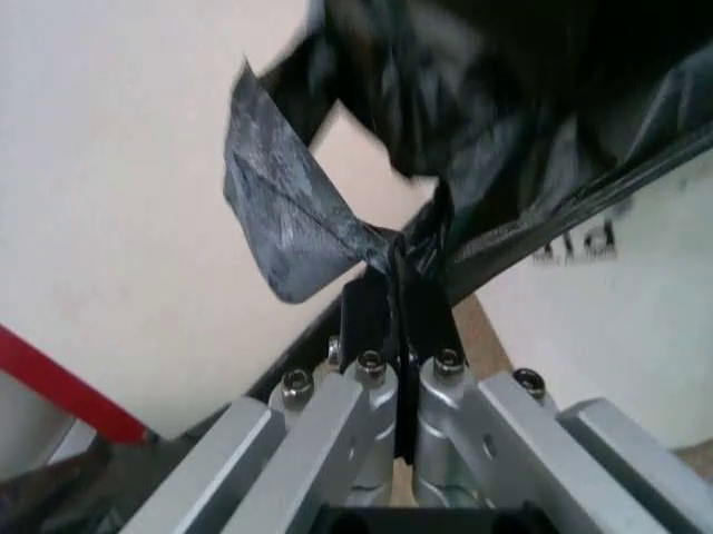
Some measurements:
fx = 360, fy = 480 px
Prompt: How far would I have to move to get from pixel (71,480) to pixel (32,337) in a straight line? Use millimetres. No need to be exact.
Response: 134

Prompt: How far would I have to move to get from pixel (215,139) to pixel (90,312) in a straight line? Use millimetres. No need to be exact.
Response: 220

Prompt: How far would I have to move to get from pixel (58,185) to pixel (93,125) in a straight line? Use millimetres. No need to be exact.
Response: 62

